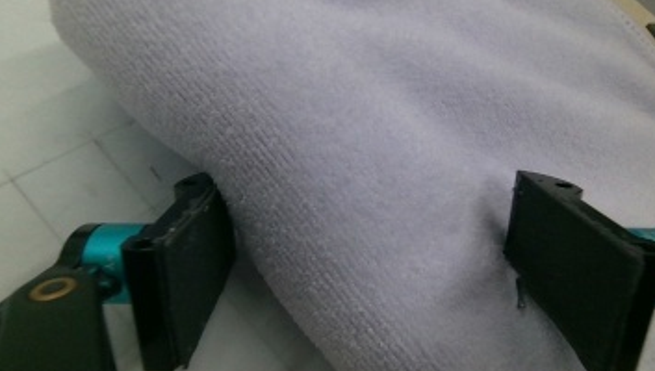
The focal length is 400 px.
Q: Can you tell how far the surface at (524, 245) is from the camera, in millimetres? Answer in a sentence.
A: Along the camera's viewing axis, the surface at (524, 245) is 88 mm out.
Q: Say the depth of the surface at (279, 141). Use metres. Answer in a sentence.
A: The z-distance from the camera to the surface at (279, 141) is 0.076 m.
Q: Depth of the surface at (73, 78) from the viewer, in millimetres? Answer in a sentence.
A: From the viewpoint of this photo, the surface at (73, 78) is 110 mm away.
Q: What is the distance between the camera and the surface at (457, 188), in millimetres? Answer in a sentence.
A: The distance between the lens and the surface at (457, 188) is 93 mm.
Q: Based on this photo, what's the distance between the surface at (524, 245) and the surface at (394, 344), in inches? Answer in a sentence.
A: The distance separating the surface at (524, 245) and the surface at (394, 344) is roughly 1.5 in.
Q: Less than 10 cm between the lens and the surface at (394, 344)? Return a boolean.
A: True
